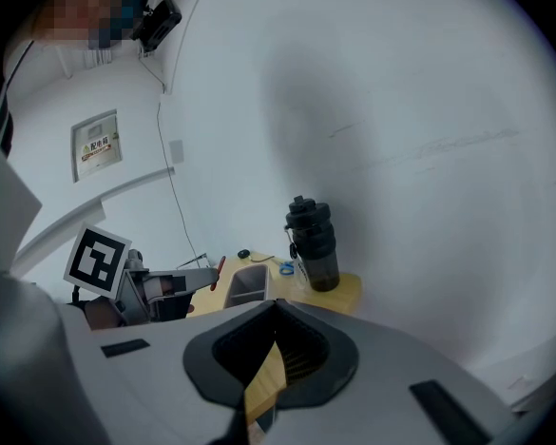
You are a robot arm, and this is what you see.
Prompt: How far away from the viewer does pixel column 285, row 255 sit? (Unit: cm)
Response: 48.7 centimetres

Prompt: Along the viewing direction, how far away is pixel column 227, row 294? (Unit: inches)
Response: 10.5 inches

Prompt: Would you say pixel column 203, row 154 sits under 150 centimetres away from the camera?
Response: Yes

